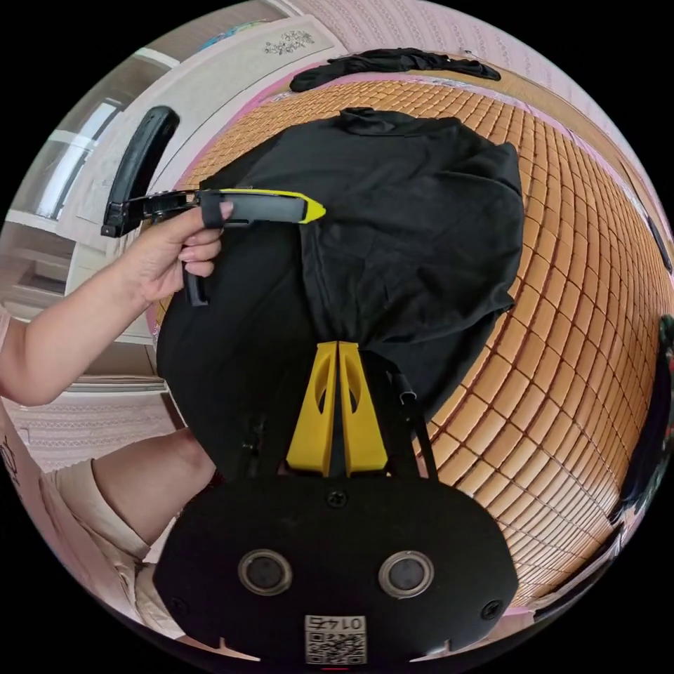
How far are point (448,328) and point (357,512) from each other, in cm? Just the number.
15.9
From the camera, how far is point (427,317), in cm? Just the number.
16.5
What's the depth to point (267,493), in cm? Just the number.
4.3
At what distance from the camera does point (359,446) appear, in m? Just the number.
0.063
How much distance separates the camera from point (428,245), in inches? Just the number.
6.9
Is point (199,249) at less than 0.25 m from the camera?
Yes.
